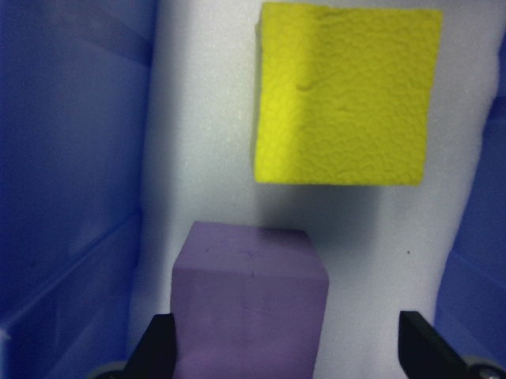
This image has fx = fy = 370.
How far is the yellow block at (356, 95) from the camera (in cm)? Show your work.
Physical size ≈ 5.5 cm
Edges: (261, 92), (428, 99)
Size in pixels = √((428 − 261)² + (99 − 92)²) = 167 px
Distance = focal length × physical size / size in pixels = 370 × 5.5 / 167 = 12.2 cm
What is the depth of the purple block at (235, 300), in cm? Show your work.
Physical size ≈ 5.8 cm
Edges: (171, 300), (326, 300)
Size in pixels = 326 − 171 = 155 px
Distance = focal length × physical size / size in pixels = 370 × 5.8 / 155 = 13.8 cm
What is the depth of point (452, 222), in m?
0.196
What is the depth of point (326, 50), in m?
0.118
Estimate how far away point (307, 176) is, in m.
0.126
